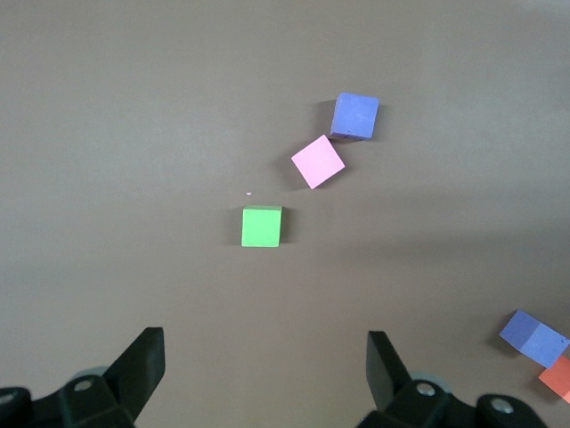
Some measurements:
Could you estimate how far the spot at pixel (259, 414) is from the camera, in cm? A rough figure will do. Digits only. 66
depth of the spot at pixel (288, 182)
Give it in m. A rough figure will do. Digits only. 0.60
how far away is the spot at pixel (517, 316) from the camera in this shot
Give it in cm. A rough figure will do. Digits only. 61
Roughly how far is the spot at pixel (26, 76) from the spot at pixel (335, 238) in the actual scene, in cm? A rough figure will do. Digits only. 59
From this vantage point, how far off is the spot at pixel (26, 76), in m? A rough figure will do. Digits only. 0.58
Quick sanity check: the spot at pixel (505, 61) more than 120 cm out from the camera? no
